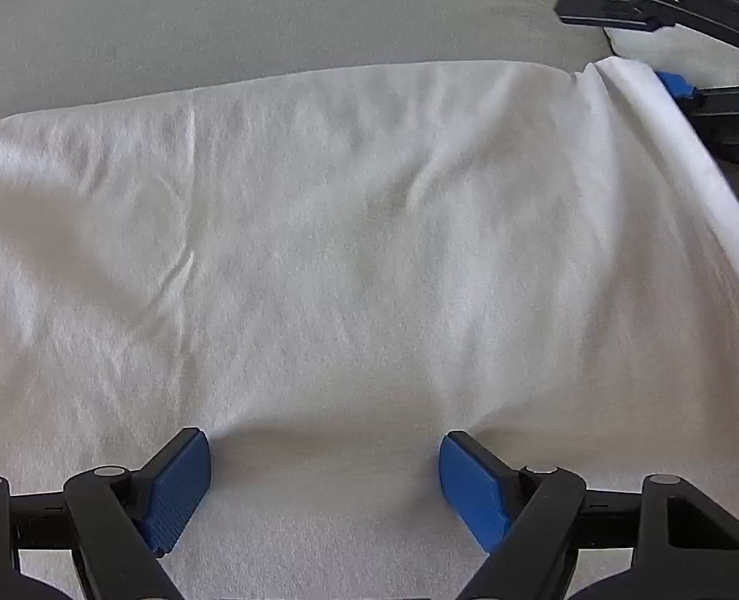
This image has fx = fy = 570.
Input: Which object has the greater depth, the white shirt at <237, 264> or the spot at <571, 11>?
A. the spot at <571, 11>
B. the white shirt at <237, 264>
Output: A
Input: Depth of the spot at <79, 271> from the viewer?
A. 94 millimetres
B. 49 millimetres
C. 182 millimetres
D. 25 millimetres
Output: C
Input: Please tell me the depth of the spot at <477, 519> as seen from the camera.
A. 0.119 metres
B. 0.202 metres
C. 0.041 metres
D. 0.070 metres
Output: A
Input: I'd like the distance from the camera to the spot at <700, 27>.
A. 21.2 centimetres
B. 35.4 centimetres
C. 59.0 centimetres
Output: A
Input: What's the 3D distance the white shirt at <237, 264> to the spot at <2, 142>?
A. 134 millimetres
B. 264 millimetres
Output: A
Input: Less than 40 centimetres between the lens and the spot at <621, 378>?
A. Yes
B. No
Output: A
